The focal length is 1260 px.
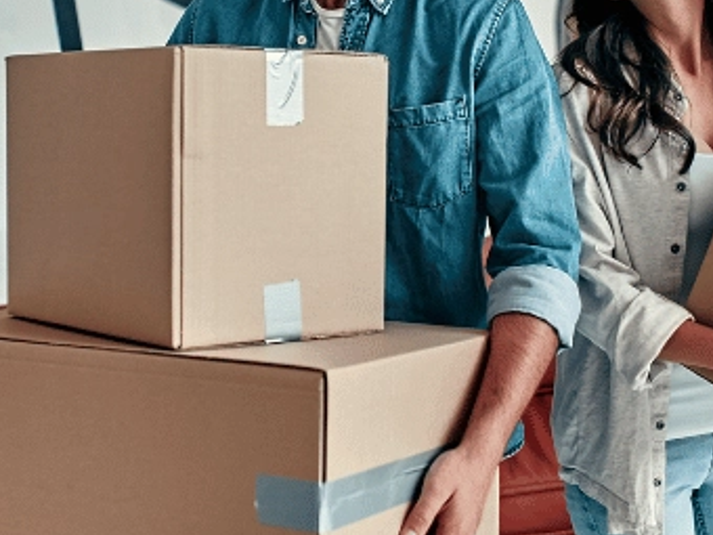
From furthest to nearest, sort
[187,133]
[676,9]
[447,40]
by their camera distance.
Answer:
1. [676,9]
2. [447,40]
3. [187,133]

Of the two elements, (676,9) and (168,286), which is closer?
(168,286)

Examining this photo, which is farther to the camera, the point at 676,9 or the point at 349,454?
the point at 676,9

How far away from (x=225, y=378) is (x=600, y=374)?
56 cm

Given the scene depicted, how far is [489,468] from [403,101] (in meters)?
0.35

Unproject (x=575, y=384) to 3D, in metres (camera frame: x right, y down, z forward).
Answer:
(0.24, 0.13, 1.36)

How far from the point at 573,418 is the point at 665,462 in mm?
105

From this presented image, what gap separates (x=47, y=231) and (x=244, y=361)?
0.23 m

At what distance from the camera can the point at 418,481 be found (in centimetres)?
100

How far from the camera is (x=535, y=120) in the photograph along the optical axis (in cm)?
117

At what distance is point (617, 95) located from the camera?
134 cm

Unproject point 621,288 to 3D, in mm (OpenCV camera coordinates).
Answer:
(268, 21, 1272)

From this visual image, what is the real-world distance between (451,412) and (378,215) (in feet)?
0.56

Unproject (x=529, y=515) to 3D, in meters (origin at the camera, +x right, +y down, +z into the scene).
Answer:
(0.28, 0.39, 2.03)

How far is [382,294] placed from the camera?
1052 millimetres

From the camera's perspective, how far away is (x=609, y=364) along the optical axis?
1336mm

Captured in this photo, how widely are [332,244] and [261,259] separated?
0.07m

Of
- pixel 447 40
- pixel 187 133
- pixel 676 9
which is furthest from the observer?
pixel 676 9

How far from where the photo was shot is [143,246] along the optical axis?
3.04 ft

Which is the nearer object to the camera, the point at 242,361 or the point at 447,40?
the point at 242,361

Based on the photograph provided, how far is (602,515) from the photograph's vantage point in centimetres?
136

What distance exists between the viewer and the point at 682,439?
136 cm

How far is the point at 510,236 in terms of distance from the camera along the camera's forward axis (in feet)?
3.81
